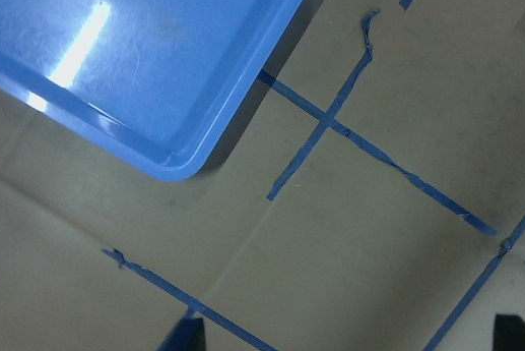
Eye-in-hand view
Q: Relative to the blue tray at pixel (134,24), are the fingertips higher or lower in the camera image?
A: In the camera image, the fingertips appear lower than the blue tray at pixel (134,24).
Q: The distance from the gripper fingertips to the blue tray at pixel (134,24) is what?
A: Estimated at 400 mm.
